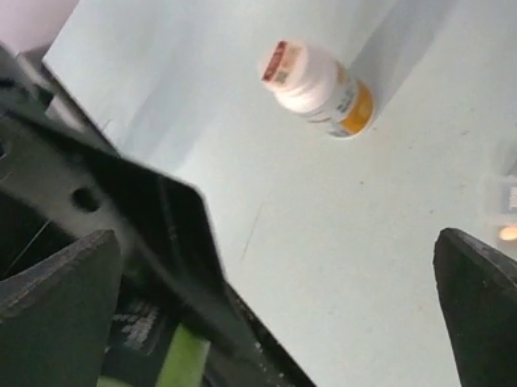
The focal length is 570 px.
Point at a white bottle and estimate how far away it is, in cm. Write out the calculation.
Pixel: (318, 92)
Edge pixels: (301, 115), (337, 61)
Size in the image = sqrt((337 - 301)^2 + (115 - 61)^2) = 65 px
Real size: about 4.6 cm
Depth = focal length * real size / size in the image = 570 * 4.6 / 65 = 40.3 cm
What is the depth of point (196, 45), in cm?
59.3
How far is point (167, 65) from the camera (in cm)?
60.9
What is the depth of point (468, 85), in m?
0.424
